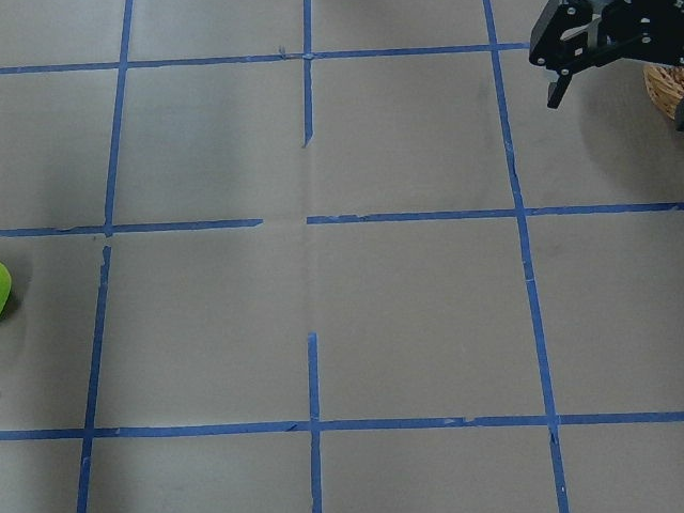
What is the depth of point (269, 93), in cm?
96.0
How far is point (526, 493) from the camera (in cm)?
74.7
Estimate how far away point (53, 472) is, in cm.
77.9
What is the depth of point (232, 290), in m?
0.853
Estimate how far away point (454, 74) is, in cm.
95.4
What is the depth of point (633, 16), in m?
0.460
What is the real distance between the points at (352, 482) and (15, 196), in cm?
52.7
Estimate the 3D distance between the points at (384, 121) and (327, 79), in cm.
9.3
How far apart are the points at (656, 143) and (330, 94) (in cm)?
40.1
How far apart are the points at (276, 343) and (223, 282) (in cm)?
9.5
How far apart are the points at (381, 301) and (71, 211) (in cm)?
38.8
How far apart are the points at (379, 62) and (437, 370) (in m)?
0.410
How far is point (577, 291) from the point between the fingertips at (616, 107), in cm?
33.2
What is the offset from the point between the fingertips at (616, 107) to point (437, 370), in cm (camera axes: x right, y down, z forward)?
-8.4, 24.0, 25.0
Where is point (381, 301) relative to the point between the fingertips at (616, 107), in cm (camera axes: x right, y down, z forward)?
-14.0, 17.0, 28.6
